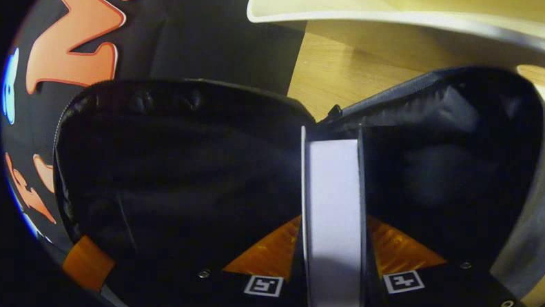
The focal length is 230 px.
What's the camera's distance to the book seen at (333, 232)? I need it in cm. Number only. 11.7
Depth to the surface at (325, 234), please. I need it in cm. Number only. 11.8
Report the point-to-point distance between the book seen at (333, 232) and the surface at (257, 287). I need it in cm. Number only. 6.2
